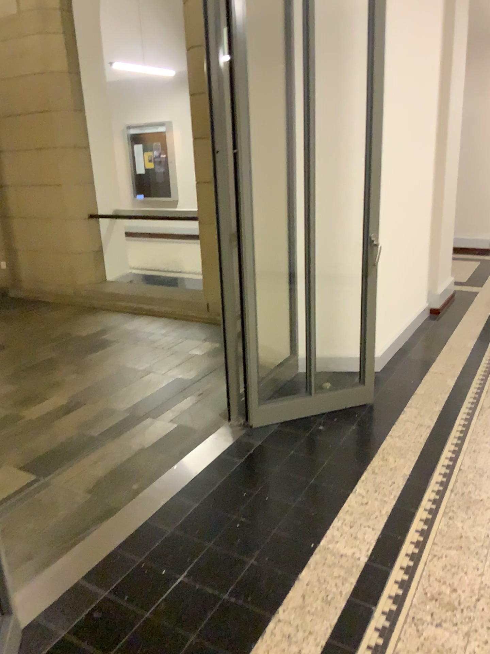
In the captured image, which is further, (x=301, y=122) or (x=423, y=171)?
(x=423, y=171)

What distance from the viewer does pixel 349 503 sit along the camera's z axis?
8.16 feet

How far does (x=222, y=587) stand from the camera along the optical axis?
204 centimetres

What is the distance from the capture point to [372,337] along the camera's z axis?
10.8ft

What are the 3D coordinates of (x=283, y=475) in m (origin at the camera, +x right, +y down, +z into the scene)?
(0.20, 0.78, 2.73)

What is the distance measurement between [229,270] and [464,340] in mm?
2430

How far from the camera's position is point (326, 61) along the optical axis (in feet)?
11.0

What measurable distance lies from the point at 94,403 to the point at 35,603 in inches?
68.6

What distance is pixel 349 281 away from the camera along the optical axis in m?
3.78

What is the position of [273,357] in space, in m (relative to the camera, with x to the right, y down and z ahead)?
(0.21, 0.27, 3.86)

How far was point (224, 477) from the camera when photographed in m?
2.73

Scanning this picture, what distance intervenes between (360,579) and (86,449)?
1694 mm

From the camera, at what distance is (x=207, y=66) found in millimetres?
2689

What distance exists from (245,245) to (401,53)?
2219 mm

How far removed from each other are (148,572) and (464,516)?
4.48 ft

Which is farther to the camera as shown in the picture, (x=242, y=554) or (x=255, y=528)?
(x=255, y=528)

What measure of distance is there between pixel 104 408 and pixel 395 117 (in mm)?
2938

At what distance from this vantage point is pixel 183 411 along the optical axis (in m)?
3.50

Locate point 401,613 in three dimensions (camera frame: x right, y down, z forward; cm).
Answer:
(55, 102, 189)

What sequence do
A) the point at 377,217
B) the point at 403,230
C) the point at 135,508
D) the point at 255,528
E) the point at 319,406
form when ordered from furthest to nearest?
the point at 403,230, the point at 319,406, the point at 377,217, the point at 135,508, the point at 255,528

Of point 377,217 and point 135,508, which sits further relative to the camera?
point 377,217

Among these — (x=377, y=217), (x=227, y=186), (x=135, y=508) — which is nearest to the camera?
(x=135, y=508)

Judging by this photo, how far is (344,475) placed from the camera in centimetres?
271
